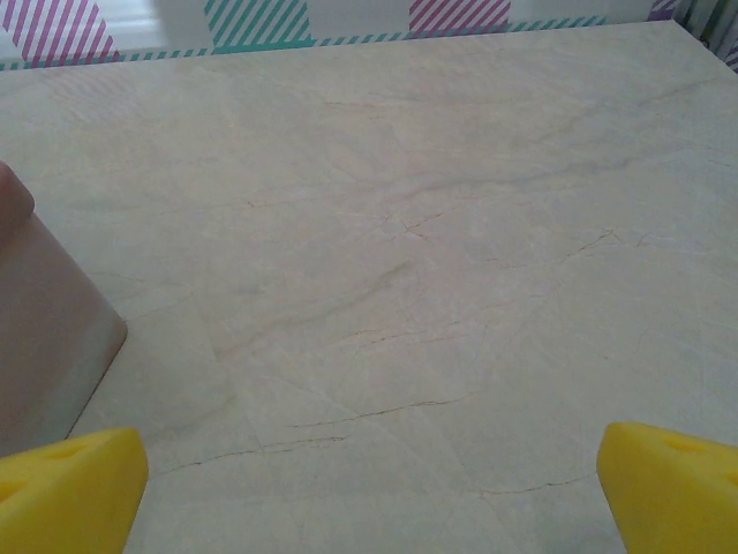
1. How far forward must the end effector still travel before its fingertips draw level with the pink floral tin at (x=46, y=335)?
6.0cm.
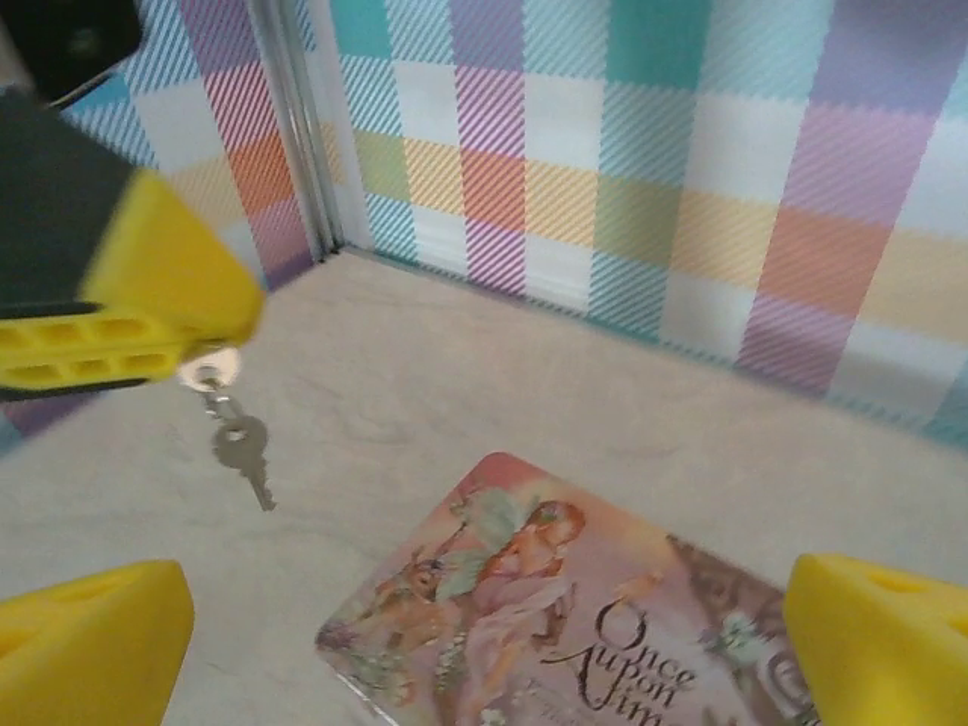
2. How far forward must the end effector still travel before its fingertips draw level with the tin at (x=605, y=622)?
16.0cm.
